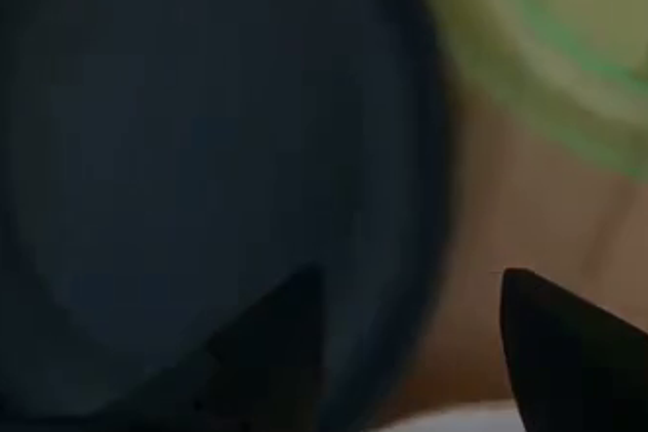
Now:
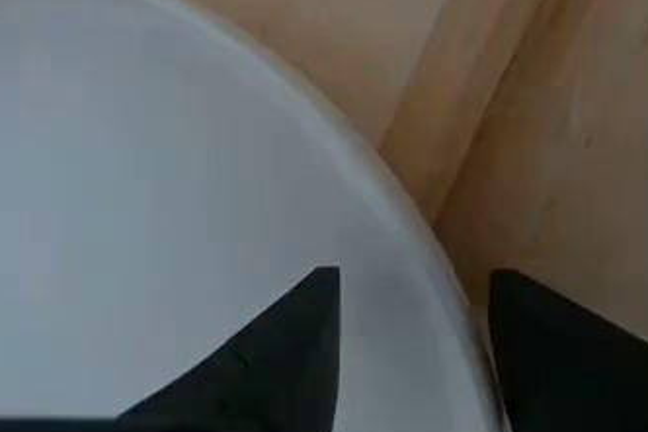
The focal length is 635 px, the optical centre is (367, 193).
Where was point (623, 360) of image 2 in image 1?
on the gripper
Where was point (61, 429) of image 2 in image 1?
on the gripper
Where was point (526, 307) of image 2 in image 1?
on the gripper
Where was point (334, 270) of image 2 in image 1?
on the gripper
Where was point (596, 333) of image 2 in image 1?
on the gripper
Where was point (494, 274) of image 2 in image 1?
on the gripper
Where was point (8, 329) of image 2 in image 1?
out of view
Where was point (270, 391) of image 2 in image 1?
on the gripper
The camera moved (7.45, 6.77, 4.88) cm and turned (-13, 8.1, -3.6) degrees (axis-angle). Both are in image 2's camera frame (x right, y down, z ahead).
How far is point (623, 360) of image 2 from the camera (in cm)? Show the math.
Same point in image 1: it moves with the camera, so can't triangulate
Depth ≈ 7.1 cm
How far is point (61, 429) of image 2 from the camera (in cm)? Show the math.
Same point in image 1: it moves with the camera, so can't triangulate
Depth ≈ 3.5 cm
